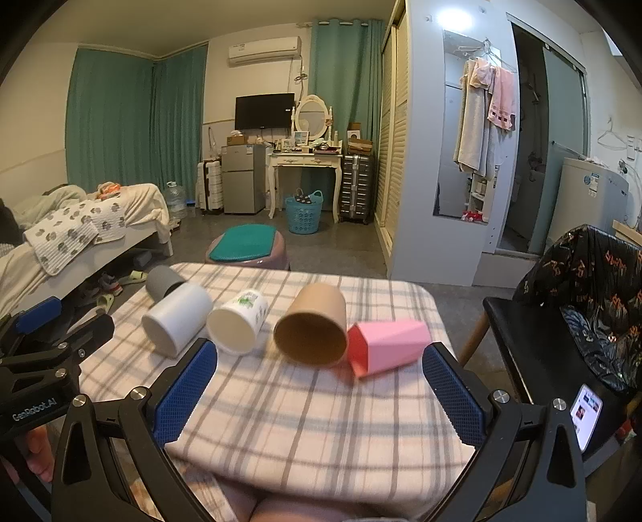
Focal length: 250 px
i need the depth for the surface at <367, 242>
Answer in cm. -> 210.2 centimeters.
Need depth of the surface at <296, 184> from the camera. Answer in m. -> 2.680 meters.
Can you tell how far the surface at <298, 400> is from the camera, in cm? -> 25.0 centimeters.
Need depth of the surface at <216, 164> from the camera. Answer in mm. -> 2460 millimeters.
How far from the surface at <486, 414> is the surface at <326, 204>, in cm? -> 277.3 centimeters.
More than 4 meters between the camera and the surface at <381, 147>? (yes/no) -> No.
